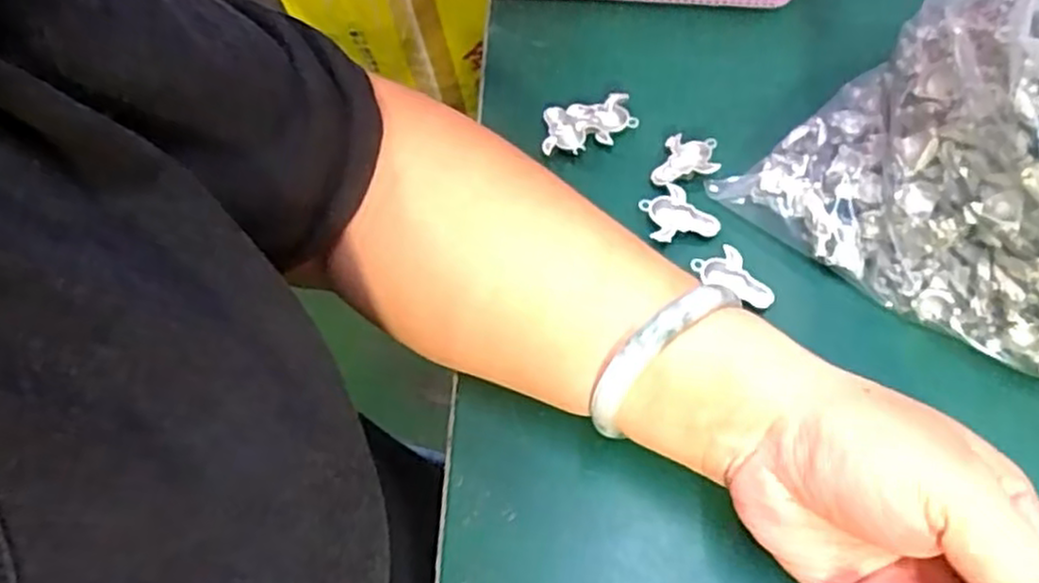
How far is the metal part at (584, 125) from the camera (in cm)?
36.9
